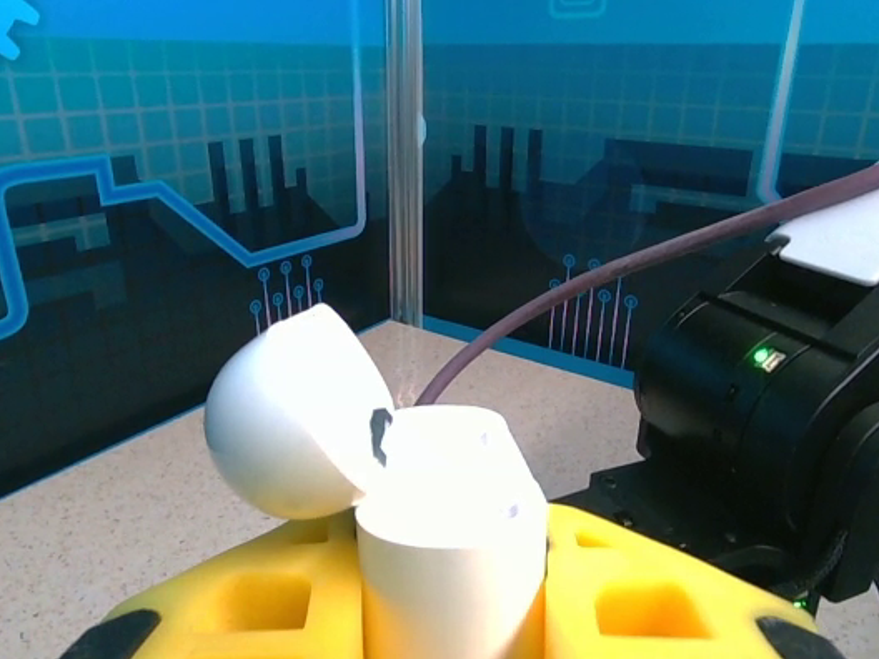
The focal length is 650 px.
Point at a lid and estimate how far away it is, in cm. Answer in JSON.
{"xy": [300, 406], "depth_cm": 6.3}
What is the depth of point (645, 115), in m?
0.770
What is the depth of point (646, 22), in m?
0.739
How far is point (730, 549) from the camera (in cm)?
18.8
